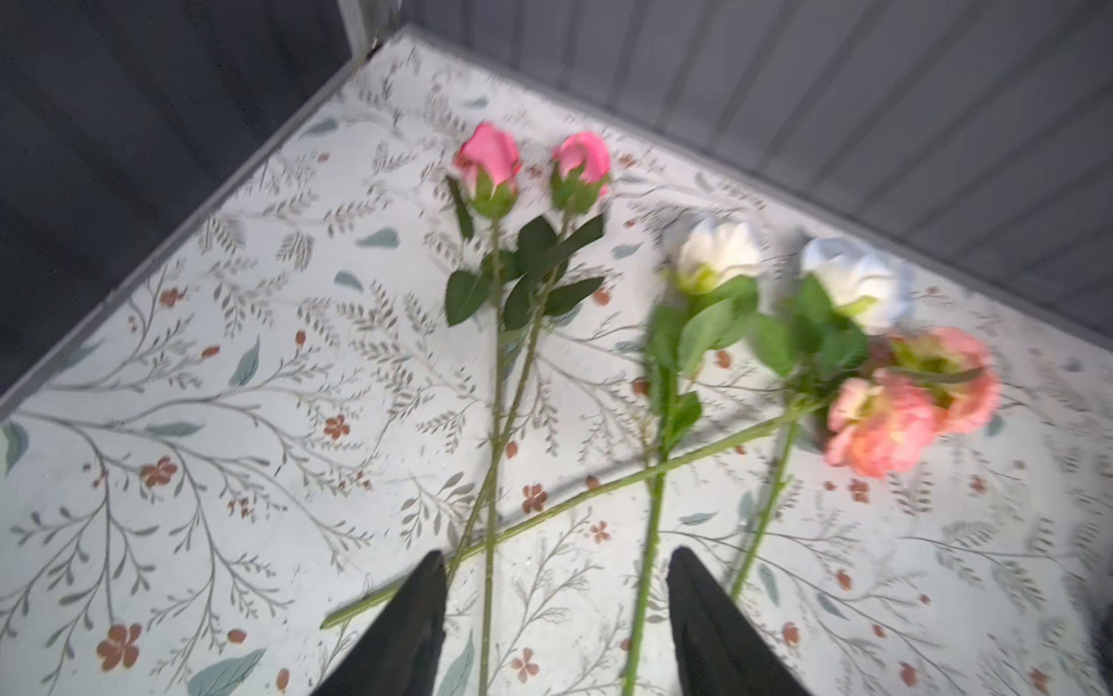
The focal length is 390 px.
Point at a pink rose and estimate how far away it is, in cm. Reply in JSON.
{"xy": [883, 414], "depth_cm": 24.9}
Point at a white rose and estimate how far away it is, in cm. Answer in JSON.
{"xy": [864, 279], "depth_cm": 29.6}
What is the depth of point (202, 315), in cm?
25.2
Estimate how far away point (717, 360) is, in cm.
30.5
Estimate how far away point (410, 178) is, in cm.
32.3
